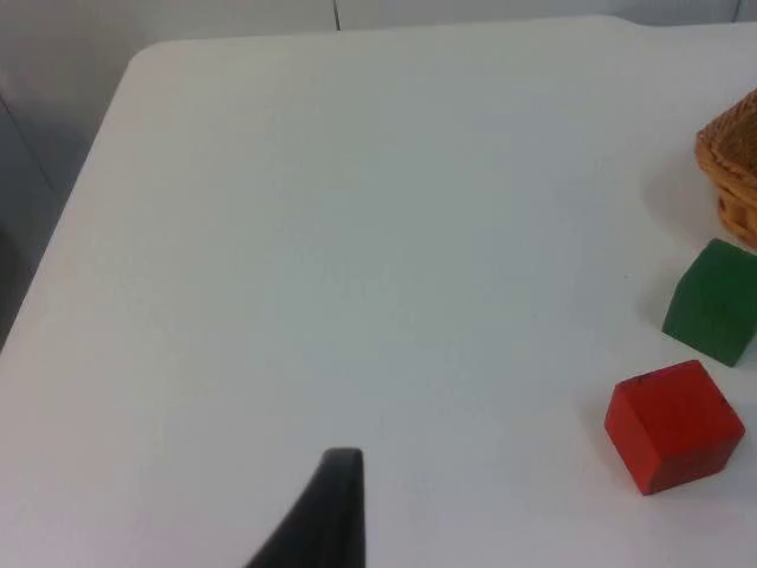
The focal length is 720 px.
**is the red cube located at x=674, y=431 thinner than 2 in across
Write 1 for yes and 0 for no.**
0

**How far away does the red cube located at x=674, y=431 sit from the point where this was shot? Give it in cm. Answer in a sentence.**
From where the picture was taken, the red cube located at x=674, y=431 is about 38.1 cm away.

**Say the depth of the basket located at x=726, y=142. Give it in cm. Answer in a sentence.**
Looking through the camera, the basket located at x=726, y=142 is about 50.6 cm away.

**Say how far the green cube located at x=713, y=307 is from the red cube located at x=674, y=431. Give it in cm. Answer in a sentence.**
The distance from the green cube located at x=713, y=307 to the red cube located at x=674, y=431 is 9.5 cm.

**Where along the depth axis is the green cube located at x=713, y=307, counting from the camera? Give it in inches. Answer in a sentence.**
The distance from the camera to the green cube located at x=713, y=307 is 17.2 in.

